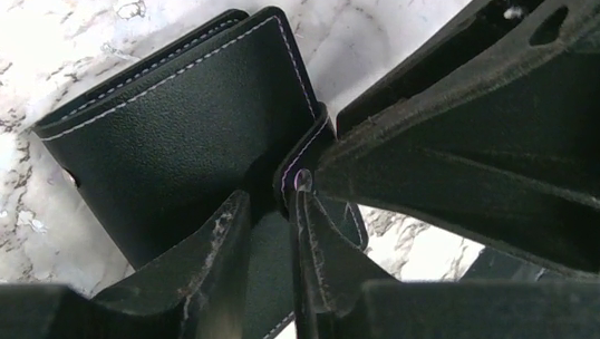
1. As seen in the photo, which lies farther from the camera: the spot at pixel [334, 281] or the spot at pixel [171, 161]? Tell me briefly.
Looks like the spot at pixel [171, 161].
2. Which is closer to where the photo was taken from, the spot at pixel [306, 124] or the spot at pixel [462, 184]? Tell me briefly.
Going with the spot at pixel [462, 184].
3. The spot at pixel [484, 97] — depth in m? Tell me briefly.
About 0.114 metres.
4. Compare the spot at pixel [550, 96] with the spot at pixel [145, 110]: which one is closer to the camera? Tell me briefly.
The nearer one is the spot at pixel [550, 96].
